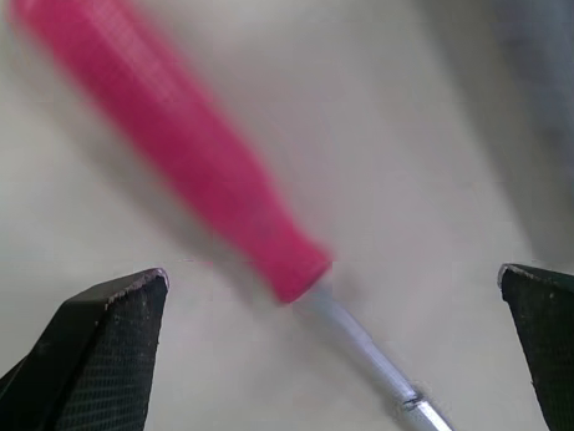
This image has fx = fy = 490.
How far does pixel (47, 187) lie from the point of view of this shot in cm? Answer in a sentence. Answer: Relative to the camera, pixel (47, 187) sits at a depth of 11.2 cm.
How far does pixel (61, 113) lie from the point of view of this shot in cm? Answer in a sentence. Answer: Relative to the camera, pixel (61, 113) sits at a depth of 10.9 cm.
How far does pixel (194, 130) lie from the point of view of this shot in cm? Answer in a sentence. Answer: Relative to the camera, pixel (194, 130) sits at a depth of 10.4 cm.
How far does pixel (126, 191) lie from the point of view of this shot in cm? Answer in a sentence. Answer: Relative to the camera, pixel (126, 191) sits at a depth of 11.6 cm.
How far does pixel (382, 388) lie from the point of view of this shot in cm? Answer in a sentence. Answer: Relative to the camera, pixel (382, 388) sits at a depth of 14.5 cm.
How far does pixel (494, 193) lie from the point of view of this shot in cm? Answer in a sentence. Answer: Relative to the camera, pixel (494, 193) sits at a depth of 13.6 cm.
